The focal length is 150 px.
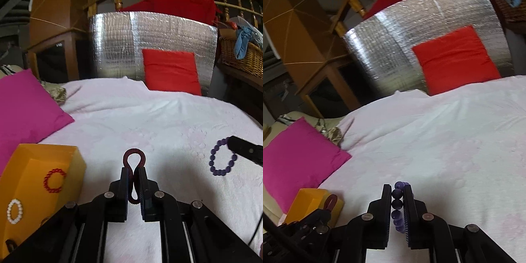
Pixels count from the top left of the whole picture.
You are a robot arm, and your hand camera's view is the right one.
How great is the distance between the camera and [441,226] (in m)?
0.059

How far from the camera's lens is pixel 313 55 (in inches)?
30.59

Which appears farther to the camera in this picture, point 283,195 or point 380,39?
point 380,39

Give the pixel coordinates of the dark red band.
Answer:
(330, 201)

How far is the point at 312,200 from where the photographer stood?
0.415 meters

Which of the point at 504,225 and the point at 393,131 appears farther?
the point at 393,131

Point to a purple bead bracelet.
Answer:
(397, 205)

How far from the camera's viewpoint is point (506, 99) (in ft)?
1.149

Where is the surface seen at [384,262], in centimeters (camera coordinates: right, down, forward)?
(-1.7, 20.9, 16.5)

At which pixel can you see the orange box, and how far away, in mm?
(309, 203), 403 mm

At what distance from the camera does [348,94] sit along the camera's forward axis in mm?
915

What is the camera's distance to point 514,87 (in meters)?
0.384

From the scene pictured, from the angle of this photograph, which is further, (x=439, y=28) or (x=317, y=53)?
(x=317, y=53)

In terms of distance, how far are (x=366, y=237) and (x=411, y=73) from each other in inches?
39.28

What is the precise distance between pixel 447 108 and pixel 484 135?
0.696ft

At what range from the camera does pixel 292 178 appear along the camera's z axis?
17.38 inches

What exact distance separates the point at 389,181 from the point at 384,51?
86.6cm

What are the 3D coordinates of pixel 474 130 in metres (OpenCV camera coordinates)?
(0.192, -0.007, 0.319)

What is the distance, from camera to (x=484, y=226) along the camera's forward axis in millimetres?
145

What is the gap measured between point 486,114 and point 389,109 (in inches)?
15.40
